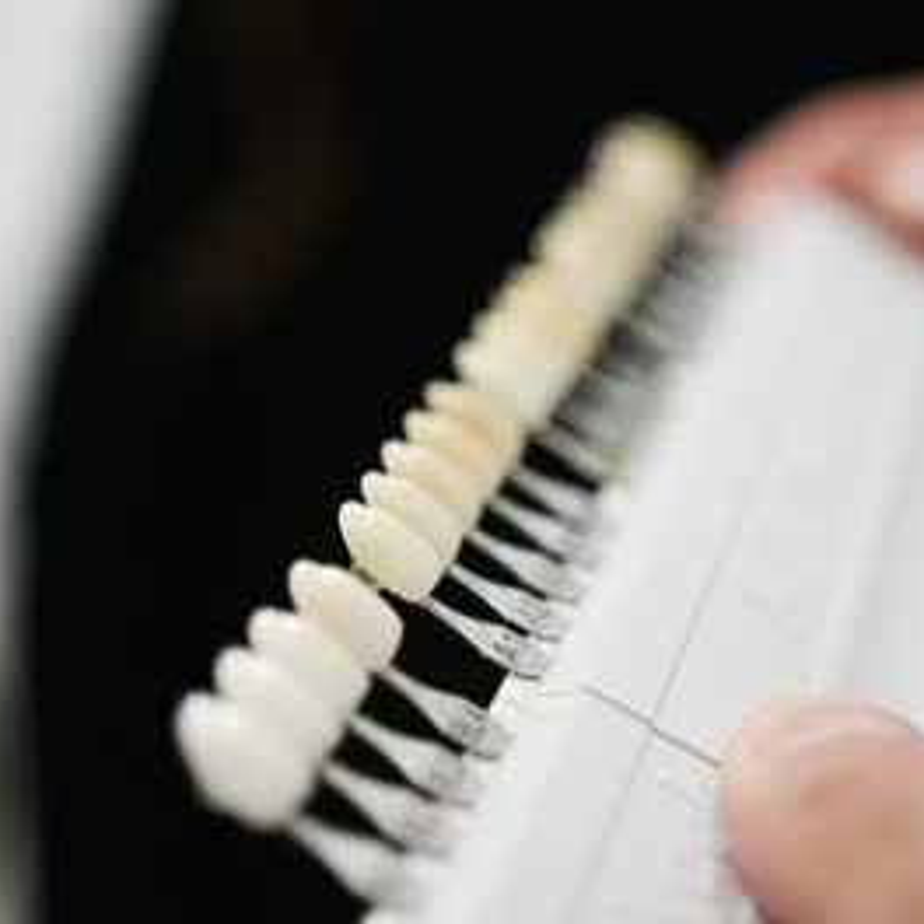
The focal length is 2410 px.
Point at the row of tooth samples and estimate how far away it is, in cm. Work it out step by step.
Position in the image: (442, 509)
Edge pixels: (288, 831), (680, 138)
Apparent size = sqrt((680 - 288)**2 + (831 - 138)**2) = 796 px
True size ~ 8.4 cm
Depth = focal length * true size / apparent size = 2410 * 8.4 / 796 = 25.4 cm
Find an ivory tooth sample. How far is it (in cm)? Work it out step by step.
Position in the image: (281, 796)
Edge pixels: (180, 708), (414, 904)
Apparent size = sqrt((414 - 180)**2 + (904 - 708)**2) = 305 px
True size ~ 2.8 cm
Depth = focal length * true size / apparent size = 2410 * 2.8 / 305 = 22.1 cm
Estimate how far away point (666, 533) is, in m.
0.264
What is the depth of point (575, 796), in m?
0.226
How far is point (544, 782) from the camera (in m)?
0.227
